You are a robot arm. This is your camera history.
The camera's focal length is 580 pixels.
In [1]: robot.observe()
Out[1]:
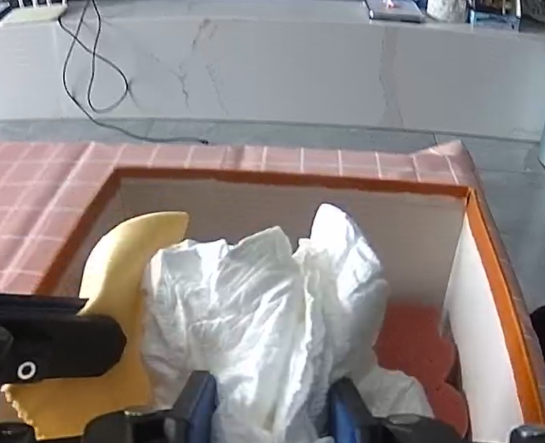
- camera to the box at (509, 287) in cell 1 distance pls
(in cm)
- 25.9 cm.
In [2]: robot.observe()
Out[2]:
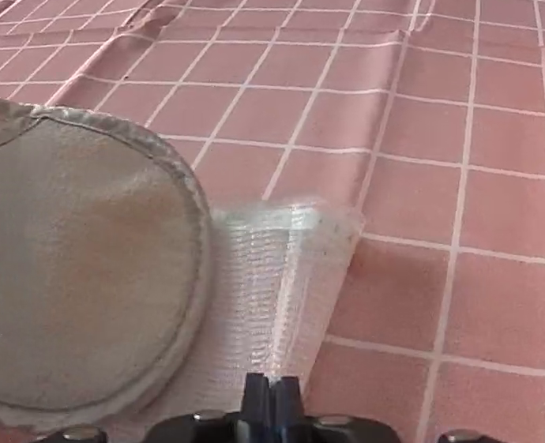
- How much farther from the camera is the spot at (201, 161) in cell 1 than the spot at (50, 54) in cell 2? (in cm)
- 21.9 cm.
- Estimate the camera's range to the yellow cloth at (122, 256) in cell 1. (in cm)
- 18.0 cm.
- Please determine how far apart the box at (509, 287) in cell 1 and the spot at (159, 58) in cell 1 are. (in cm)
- 145.3 cm.
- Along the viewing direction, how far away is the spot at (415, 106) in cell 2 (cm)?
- 27.1 cm.
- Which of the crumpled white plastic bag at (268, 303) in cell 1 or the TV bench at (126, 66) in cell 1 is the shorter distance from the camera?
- The crumpled white plastic bag.
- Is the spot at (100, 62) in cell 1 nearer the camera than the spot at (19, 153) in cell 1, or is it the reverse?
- The spot at (19, 153) in cell 1.
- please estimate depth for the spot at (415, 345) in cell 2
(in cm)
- 18.2 cm.
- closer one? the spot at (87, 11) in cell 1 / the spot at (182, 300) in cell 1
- The spot at (182, 300) in cell 1.
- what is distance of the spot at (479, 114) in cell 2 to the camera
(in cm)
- 26.1 cm.
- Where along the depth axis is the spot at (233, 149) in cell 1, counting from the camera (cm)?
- 61.4 cm.
